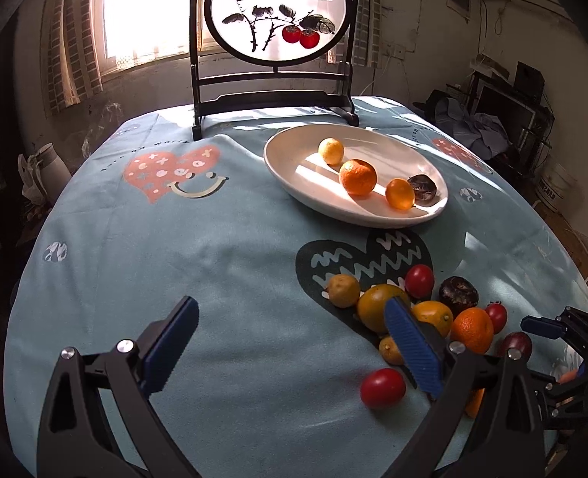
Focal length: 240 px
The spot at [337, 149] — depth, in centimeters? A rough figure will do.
31 cm
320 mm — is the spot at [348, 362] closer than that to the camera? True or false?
true
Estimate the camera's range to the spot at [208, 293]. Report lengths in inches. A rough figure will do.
7 in
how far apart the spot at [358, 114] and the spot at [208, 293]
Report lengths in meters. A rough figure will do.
0.56 m
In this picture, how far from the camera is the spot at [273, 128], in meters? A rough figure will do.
0.40 m
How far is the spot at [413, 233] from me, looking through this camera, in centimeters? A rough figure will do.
25 cm
